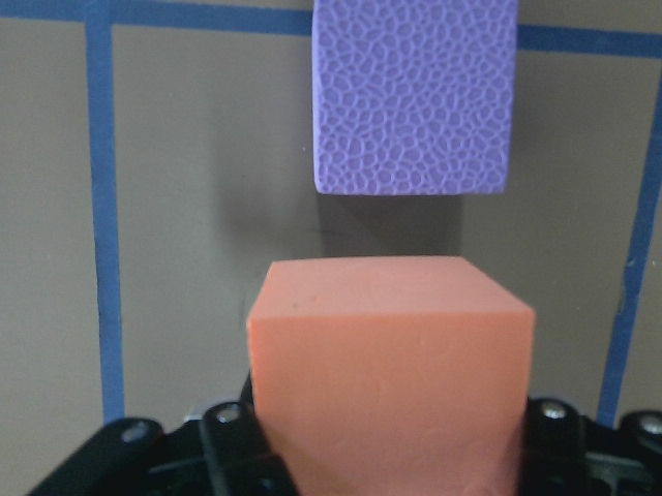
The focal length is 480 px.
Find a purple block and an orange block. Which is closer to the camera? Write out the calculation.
Purple block: pixel (414, 93), depth ≈ 14.2 cm
Orange block: pixel (388, 373), depth ≈ 10.9 cm
Compare the depths: 10.9 < 14.2
Answer: orange block
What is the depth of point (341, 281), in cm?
13.5
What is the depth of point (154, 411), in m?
0.23
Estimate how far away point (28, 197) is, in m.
0.20
